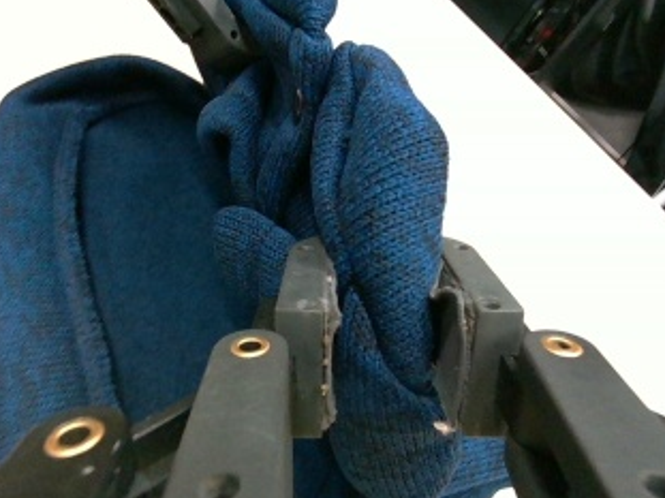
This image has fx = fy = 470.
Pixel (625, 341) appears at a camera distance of 10.7 inches.
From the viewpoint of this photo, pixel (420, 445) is 3.5 inches away.
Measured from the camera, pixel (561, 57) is 56.3 inches away.
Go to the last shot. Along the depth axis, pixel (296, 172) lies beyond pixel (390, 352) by 1.2 inches.
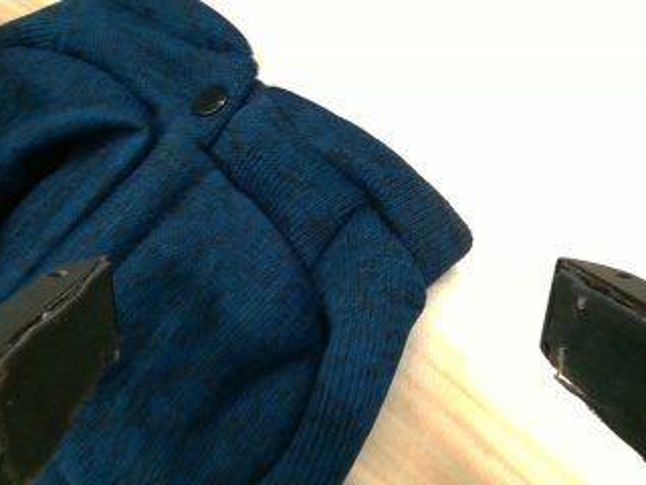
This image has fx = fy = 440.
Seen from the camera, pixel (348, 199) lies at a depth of 4.9 inches.
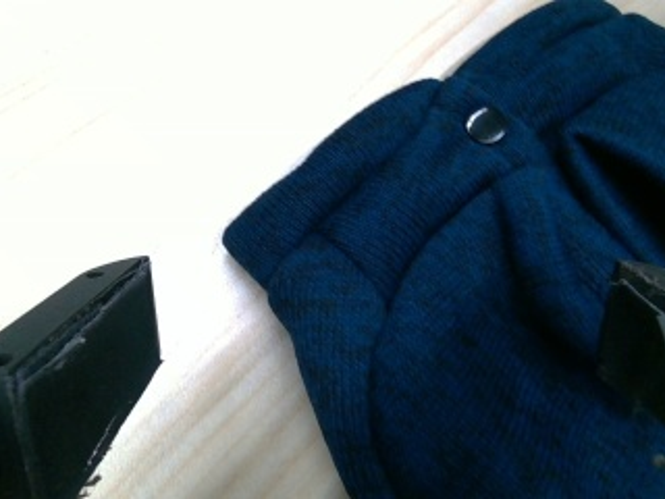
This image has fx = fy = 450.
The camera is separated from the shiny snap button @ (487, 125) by 5.4 inches.
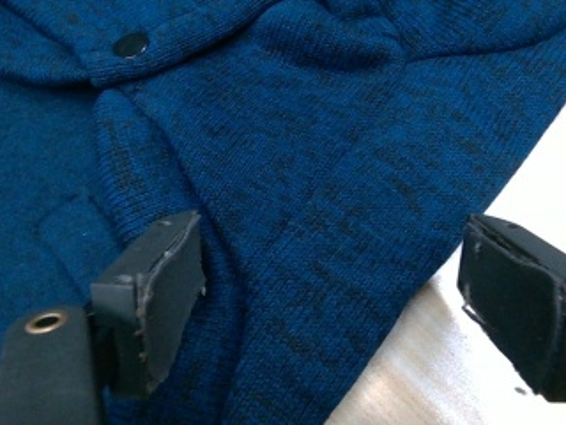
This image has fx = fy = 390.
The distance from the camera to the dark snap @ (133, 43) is 5.4 inches.
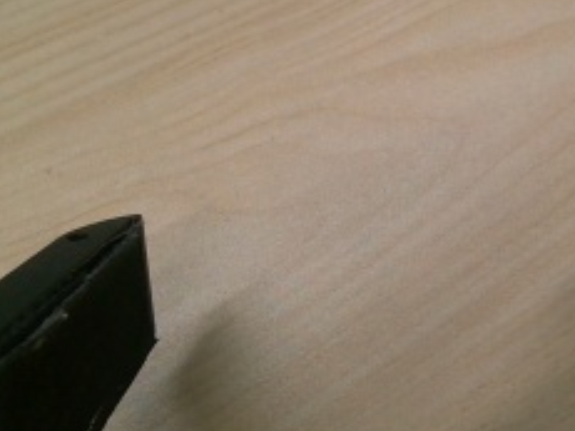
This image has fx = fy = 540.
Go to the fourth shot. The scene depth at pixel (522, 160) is 4.2 inches.
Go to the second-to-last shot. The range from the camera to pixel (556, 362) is 2.5 inches.
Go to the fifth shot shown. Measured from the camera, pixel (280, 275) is 4.5 inches away.
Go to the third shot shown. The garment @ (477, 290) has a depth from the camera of 4.6 inches.
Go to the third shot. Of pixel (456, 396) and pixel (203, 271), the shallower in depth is pixel (456, 396).
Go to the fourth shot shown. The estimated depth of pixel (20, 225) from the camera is 4.0 inches.
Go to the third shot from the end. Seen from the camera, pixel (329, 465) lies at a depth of 4.7 inches.
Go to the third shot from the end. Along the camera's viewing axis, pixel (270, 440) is 4.7 inches out.
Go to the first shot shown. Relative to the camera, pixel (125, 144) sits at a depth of 7.9 inches.
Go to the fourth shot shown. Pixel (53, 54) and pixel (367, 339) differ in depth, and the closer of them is pixel (367, 339).
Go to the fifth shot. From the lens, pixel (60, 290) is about 2.8 inches away.
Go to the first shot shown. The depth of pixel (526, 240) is 11.4 inches.
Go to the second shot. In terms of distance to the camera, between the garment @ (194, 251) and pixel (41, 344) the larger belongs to the garment @ (194, 251).
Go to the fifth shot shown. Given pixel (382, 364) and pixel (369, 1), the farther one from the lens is pixel (369, 1).
